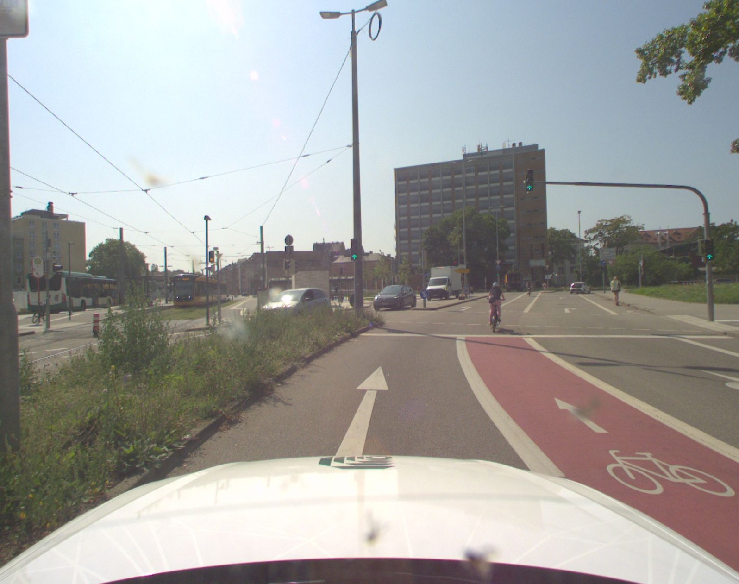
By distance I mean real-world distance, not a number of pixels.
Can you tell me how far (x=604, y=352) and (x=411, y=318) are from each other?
10429 millimetres

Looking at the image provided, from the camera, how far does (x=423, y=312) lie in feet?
78.2

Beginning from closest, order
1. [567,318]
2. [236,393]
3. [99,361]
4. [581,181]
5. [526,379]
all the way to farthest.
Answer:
[236,393] < [99,361] < [526,379] < [581,181] < [567,318]

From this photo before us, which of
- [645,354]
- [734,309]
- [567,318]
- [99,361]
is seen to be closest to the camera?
[99,361]

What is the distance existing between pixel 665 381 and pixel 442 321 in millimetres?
11499

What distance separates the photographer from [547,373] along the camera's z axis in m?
7.84

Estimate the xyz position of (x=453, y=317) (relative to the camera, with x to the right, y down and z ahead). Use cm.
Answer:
(381, 114, 2109)

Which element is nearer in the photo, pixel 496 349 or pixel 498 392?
pixel 498 392

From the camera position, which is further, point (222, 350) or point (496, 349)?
point (496, 349)

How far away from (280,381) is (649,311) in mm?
22924

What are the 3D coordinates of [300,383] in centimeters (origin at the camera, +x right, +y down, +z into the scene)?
(-110, 141, 699)

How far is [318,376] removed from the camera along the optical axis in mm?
7523

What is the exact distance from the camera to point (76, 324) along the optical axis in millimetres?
21978

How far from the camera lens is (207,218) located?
1883 cm

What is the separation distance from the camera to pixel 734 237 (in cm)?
8209

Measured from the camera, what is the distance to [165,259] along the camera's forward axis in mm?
55611

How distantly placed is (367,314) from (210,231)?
9.92 meters

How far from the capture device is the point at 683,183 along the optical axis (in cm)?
1795

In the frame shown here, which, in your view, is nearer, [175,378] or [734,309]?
[175,378]

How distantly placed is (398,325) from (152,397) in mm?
12800

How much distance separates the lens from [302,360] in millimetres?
8475

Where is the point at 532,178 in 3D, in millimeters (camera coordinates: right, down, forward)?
(6210, -4319, 17488)

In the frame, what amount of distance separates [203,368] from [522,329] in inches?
444
